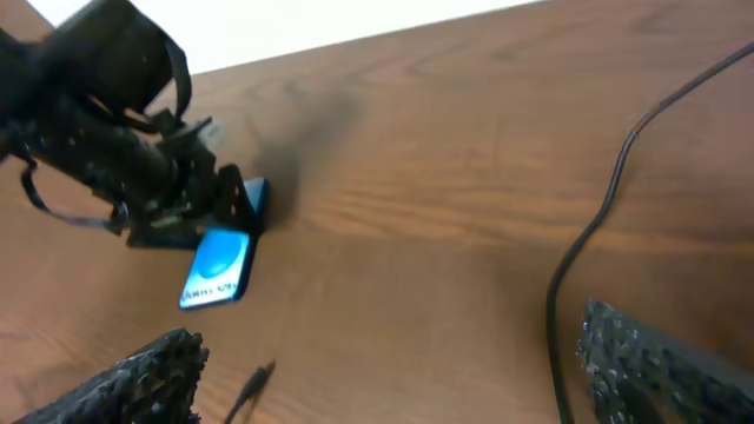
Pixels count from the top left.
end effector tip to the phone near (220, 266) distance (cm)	32.0
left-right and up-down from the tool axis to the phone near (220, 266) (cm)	left by 15.2, down by 13.6
